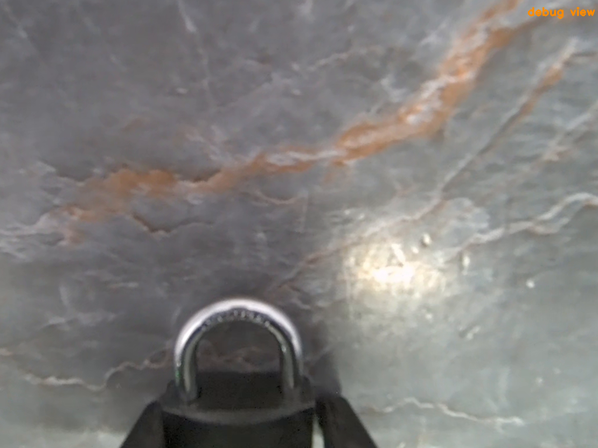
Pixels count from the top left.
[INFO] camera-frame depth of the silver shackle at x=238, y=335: 89 mm
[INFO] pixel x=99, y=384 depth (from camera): 89 mm
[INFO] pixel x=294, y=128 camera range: 73 mm
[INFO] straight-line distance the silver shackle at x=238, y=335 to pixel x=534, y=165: 67 mm
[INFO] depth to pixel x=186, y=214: 76 mm
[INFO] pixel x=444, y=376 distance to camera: 101 mm
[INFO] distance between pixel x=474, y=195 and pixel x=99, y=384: 91 mm
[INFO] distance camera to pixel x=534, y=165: 82 mm
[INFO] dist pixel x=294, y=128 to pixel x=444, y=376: 66 mm
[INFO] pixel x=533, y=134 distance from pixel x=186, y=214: 67 mm
